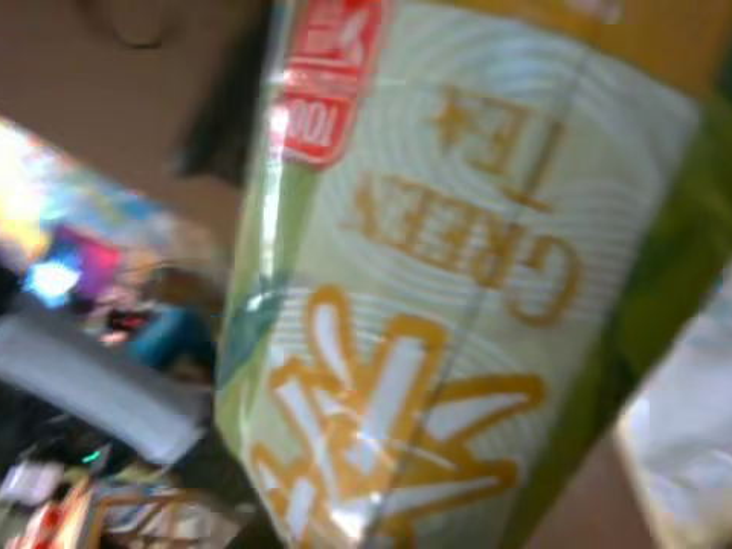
Estimate how far from the lens the spot at 203,154 is. Roughly is fine. Say it as you would aloud.
fifty-six centimetres
Give me the range from the camera to the spot at 67,105. Roughly is fine. Say it as you would aloud.
fifty-eight centimetres
Any idea how far the spot at 9,73 is from the spot at 67,105? Roughly is fine. Say it as you would aloud.
seven centimetres
Next, the distance between the spot at 668,519 and the spot at 57,22. Roughly is fine. Say it as you would aloud.
sixty-eight centimetres
Tell me which of the spot at 57,22 and the spot at 668,519 is more distant from the lens.
the spot at 57,22
How far is the spot at 125,374 away from the spot at 203,154? Roughly is fine. Say it as you would aloud.
twenty-six centimetres
If I'm looking through this camera, how far away is the spot at 9,73? Roughly is fine. Say it as you would aloud.
fifty-six centimetres
